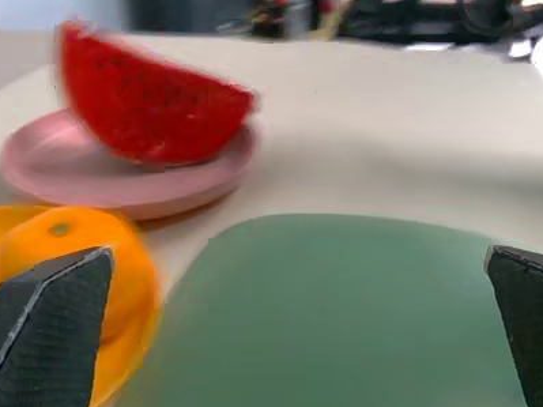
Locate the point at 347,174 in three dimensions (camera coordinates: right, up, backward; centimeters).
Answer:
(5.9, 2.2, -42.2)

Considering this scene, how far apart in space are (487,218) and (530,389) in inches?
11.80

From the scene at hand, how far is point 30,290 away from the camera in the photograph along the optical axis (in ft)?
0.235

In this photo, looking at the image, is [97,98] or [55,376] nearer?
[55,376]

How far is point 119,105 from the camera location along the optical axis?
1.304 ft

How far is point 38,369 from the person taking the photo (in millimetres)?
68

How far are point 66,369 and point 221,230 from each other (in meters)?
0.276

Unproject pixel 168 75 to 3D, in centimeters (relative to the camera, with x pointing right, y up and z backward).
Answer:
(-7.6, 9.4, -39.4)

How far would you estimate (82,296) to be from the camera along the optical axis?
8.6cm

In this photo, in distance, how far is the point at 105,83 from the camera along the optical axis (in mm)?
392

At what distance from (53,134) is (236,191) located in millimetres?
186

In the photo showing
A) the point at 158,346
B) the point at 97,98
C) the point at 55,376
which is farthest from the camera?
the point at 97,98

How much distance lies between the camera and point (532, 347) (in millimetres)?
86

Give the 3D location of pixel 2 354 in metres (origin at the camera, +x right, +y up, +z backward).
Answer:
(-0.032, -0.018, -0.061)

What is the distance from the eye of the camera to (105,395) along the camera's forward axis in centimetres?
23.1

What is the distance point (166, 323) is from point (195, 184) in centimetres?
15.0

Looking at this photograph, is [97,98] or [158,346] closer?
[158,346]

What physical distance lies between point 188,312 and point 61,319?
0.207 m

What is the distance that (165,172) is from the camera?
16.55 inches

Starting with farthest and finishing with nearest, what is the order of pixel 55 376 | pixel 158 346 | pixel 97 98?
pixel 97 98
pixel 158 346
pixel 55 376

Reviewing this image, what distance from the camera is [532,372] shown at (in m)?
0.086
